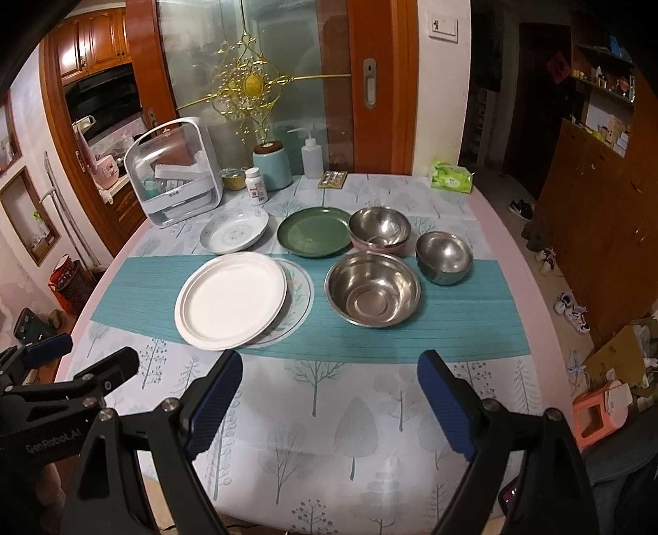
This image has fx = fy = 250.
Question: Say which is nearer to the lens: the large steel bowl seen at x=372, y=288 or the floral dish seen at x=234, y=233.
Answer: the large steel bowl

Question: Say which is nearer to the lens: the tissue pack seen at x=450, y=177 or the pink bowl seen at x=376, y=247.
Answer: the pink bowl

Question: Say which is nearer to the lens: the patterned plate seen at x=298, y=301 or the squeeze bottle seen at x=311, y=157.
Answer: the patterned plate

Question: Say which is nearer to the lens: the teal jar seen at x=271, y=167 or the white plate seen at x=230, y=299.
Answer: the white plate

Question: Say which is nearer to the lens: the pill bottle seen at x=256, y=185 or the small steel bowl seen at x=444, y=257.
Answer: the small steel bowl

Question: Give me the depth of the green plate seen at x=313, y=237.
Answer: 21.5 in

